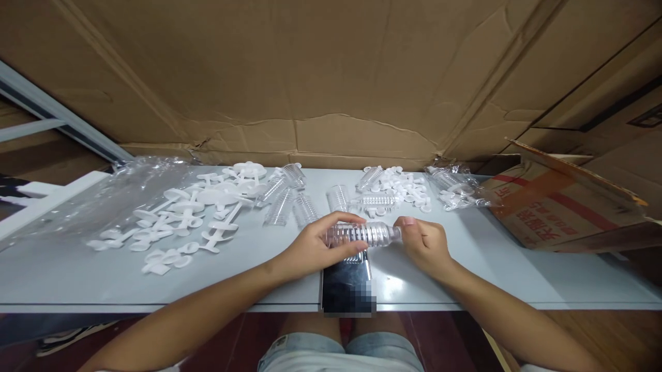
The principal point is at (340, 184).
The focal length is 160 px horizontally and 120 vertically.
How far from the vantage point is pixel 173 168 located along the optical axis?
0.425m

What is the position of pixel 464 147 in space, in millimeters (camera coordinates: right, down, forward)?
(326, -129, 430)

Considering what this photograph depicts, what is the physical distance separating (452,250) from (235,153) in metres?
0.597

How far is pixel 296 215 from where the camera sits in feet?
1.101

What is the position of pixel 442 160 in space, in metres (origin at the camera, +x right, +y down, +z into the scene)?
(0.292, -0.094, 0.467)

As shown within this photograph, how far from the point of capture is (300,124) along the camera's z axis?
402 millimetres

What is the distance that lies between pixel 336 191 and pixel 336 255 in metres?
0.213

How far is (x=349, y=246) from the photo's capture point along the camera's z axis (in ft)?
0.620

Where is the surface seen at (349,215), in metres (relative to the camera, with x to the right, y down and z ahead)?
(0.011, 0.054, 0.216)

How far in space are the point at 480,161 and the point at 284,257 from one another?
0.579 meters

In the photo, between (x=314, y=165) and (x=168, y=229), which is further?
(x=314, y=165)

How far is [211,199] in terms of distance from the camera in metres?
0.352

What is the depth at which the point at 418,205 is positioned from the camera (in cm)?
37.9

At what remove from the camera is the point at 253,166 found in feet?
1.409

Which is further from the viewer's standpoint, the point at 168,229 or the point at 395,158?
the point at 395,158

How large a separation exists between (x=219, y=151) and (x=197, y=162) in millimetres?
99

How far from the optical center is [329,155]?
0.458m

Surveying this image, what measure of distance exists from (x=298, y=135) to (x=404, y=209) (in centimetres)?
35.6

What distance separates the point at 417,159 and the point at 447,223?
24.0 cm

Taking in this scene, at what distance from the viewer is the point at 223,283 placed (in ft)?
0.641
